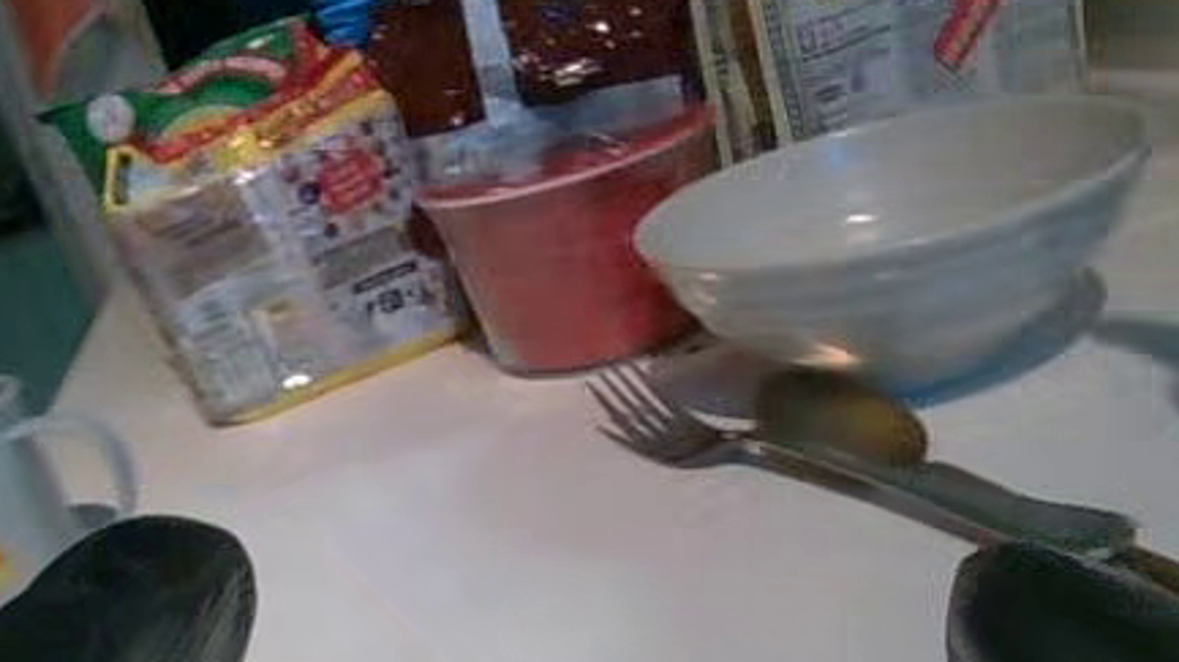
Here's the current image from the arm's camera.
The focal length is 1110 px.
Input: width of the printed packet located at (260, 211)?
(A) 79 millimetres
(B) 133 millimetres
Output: B
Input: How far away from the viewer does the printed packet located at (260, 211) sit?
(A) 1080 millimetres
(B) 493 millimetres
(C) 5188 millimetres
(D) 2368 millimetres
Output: B
